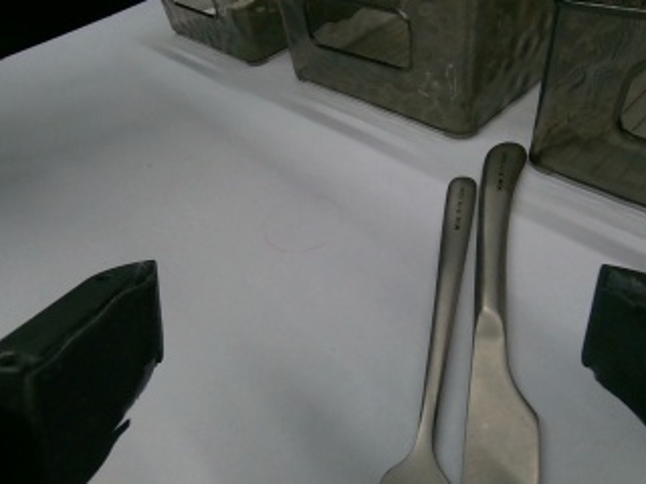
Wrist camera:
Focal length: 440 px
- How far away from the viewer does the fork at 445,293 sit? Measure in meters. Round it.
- 0.17 meters
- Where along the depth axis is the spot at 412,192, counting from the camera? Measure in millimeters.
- 215 millimeters
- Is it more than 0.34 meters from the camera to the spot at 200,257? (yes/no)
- No
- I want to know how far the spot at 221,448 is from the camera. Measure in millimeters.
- 147 millimeters
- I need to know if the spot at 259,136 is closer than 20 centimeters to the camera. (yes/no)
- No
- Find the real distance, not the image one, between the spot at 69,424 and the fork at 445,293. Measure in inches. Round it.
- 5 inches
